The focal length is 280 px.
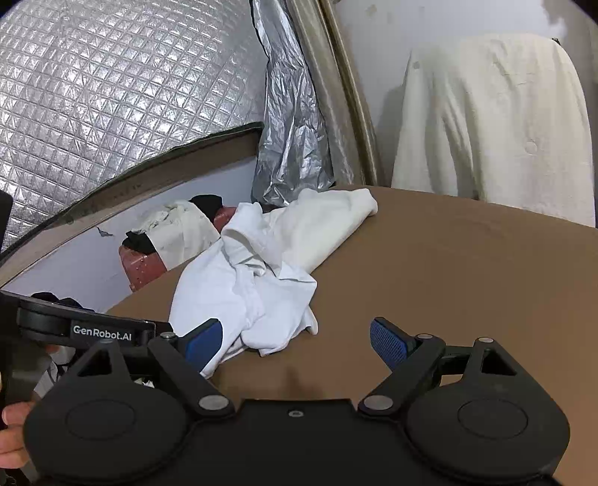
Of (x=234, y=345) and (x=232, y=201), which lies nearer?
(x=234, y=345)

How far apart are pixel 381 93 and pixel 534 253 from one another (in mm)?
1182

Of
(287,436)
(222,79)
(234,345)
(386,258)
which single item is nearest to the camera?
(287,436)

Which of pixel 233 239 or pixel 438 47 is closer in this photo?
pixel 233 239

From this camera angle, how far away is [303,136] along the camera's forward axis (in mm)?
1192

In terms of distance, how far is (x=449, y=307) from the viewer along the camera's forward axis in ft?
1.322

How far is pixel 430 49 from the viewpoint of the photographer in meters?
0.695

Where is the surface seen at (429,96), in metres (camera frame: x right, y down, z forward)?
(0.477, -0.583, 0.790)

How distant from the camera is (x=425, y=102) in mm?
816

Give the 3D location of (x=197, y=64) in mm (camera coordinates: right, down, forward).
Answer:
(-376, -734, 807)

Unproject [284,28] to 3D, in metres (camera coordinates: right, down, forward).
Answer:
(-0.058, -1.063, 0.949)

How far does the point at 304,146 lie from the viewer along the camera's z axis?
3.973 ft

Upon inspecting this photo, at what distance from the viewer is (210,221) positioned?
0.867 meters

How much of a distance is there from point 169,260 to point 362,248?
0.556m

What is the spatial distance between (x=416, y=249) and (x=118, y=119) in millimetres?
1008

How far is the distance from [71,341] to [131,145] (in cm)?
92.0

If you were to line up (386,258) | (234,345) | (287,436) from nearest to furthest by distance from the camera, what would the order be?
(287,436) < (234,345) < (386,258)

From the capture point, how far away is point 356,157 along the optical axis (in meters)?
1.316

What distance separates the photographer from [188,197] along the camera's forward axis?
3.660 ft

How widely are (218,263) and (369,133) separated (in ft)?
3.805

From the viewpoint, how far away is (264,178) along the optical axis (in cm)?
119.8

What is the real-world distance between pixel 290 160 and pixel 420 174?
568mm

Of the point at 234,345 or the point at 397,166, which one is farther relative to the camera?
the point at 397,166
